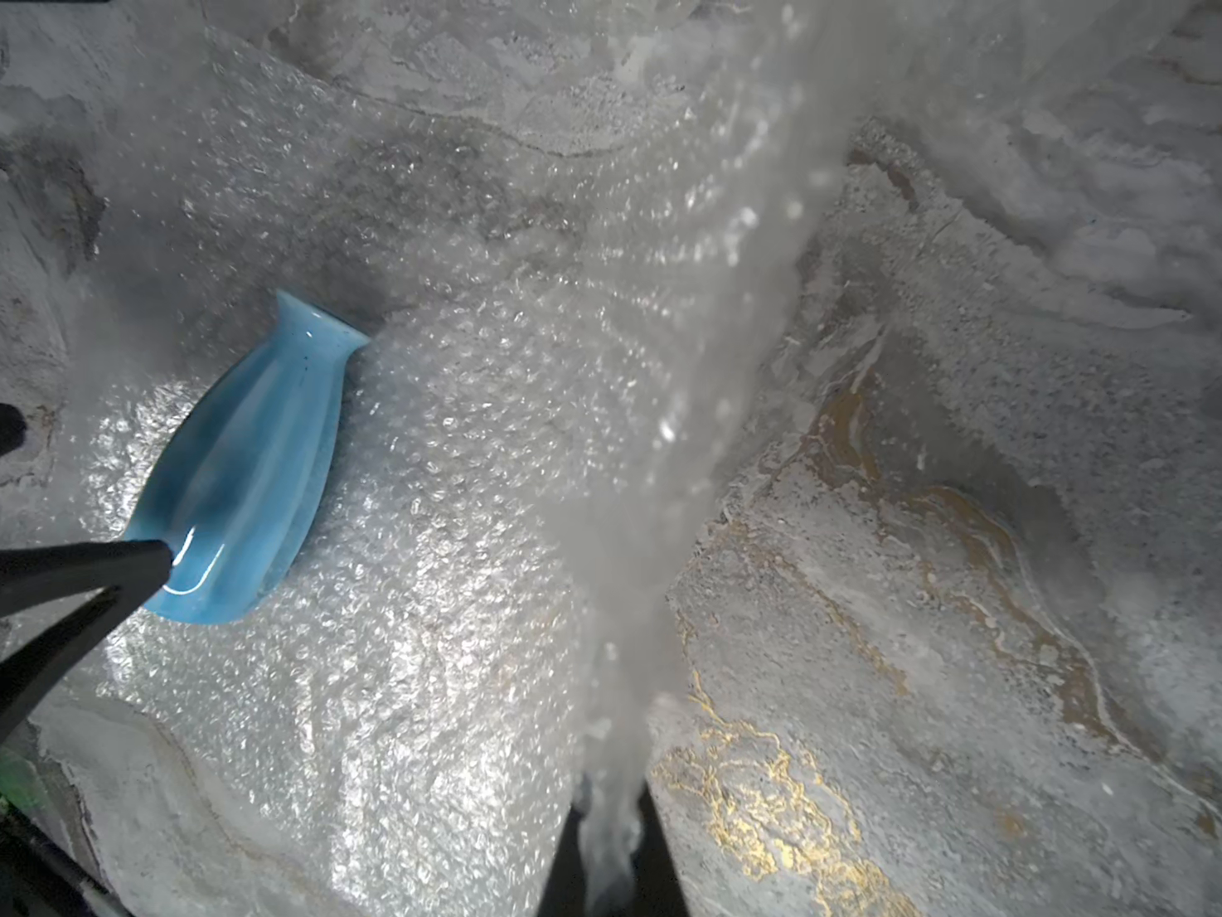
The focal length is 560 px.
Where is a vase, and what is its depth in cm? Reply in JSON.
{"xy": [230, 495], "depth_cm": 22.7}
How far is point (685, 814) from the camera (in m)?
0.202
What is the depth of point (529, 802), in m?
0.220
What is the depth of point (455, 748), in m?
0.230
